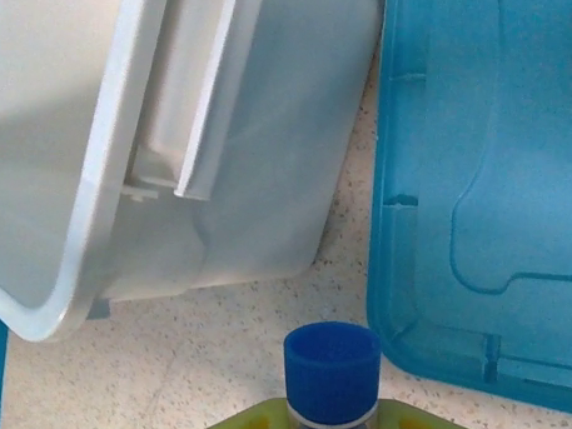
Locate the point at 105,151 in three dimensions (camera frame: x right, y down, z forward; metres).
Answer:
(-0.060, -0.021, 0.170)

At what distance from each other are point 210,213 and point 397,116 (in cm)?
12.9

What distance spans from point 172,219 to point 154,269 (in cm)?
2.3

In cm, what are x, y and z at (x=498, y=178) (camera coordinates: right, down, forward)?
(10.9, -1.9, 24.4)

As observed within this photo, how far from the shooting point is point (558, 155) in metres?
0.227

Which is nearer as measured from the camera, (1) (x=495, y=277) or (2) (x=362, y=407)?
(2) (x=362, y=407)

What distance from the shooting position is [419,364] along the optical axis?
256 mm

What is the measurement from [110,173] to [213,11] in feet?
0.223

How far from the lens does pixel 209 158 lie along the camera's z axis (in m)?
0.175

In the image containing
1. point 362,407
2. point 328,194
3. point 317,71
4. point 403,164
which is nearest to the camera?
point 362,407

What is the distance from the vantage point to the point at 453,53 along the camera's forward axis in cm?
26.8

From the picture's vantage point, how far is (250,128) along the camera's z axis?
229 millimetres

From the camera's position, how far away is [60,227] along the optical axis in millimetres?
329

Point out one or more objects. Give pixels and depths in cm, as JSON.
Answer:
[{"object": "white bin", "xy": [114, 128], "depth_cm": 17.0}, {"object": "blue-capped tube", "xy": [331, 378], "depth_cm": 7.0}, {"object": "blue lid", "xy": [552, 165], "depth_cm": 22.8}]

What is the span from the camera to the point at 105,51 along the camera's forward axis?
0.464 m

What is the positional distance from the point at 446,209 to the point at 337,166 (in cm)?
7.4

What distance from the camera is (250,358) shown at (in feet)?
1.138

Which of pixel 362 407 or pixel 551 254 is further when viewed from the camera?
pixel 551 254
